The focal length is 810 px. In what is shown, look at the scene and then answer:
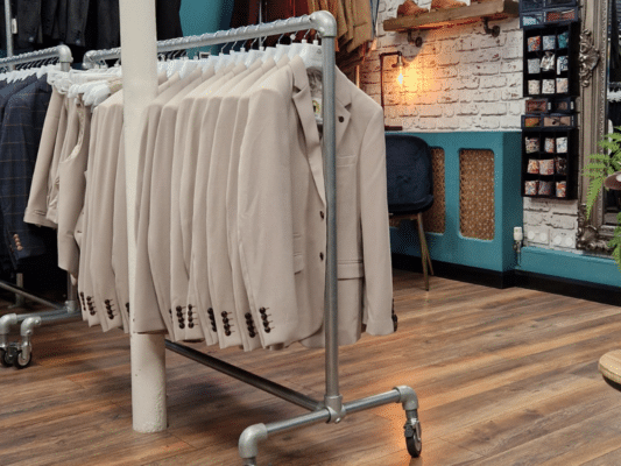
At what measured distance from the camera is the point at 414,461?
2.27 m

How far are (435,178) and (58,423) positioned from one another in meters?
3.19

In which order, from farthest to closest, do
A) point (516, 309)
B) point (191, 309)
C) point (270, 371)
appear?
point (516, 309) → point (270, 371) → point (191, 309)

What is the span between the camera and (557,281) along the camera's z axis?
180 inches

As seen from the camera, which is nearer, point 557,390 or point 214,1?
point 557,390

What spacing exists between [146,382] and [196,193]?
2.41ft

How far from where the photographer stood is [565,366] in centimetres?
317

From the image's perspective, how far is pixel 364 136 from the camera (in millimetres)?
2171

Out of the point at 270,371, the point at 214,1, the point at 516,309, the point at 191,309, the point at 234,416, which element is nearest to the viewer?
the point at 191,309

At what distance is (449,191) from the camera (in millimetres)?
5041

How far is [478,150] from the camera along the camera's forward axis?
489 cm

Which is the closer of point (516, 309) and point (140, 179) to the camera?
point (140, 179)

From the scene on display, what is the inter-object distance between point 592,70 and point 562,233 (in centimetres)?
94

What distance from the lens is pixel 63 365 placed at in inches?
130

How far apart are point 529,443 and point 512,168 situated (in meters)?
2.64

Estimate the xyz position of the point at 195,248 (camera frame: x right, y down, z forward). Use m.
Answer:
(-0.30, 0.04, 2.09)

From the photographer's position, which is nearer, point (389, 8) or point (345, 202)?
point (345, 202)

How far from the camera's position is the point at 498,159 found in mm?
4730

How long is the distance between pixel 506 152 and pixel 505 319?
46.2 inches

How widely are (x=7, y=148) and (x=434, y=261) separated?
114 inches

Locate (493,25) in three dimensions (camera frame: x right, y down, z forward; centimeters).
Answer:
(111, -126, 488)

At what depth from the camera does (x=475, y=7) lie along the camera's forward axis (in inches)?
186

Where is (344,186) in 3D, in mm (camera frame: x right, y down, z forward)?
(91, -125, 2182)
